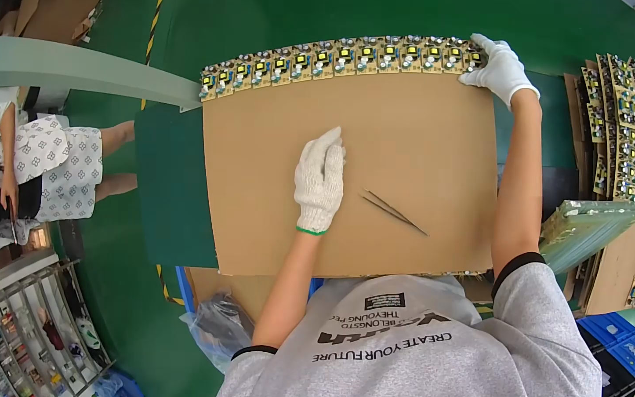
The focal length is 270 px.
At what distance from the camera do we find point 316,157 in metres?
0.36

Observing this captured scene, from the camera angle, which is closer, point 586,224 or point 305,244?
point 586,224

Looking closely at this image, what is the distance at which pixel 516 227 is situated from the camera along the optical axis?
26.5 centimetres

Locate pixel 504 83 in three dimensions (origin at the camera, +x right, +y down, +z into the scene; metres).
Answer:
(0.240, -0.163, 0.274)

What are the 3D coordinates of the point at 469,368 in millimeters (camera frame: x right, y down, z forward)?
(123, 141, 166)

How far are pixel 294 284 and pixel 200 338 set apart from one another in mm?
683

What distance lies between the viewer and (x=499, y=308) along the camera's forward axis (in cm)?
23.1

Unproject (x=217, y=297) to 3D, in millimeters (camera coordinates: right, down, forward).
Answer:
(-316, 296, 758)

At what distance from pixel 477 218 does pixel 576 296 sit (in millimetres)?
330

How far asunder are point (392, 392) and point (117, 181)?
111.6 centimetres

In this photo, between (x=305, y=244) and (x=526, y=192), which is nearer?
(x=526, y=192)

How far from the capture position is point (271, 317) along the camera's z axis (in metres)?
0.33

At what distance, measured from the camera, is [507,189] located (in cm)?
28.4

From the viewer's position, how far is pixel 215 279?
82.2 centimetres

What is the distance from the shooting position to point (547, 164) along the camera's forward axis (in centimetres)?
37.6

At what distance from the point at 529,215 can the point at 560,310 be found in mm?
137

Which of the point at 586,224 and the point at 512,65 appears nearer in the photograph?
the point at 586,224

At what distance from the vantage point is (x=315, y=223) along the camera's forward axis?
0.38 m

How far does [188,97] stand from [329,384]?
1.569ft

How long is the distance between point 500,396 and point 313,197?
313mm

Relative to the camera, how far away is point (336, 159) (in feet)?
1.16
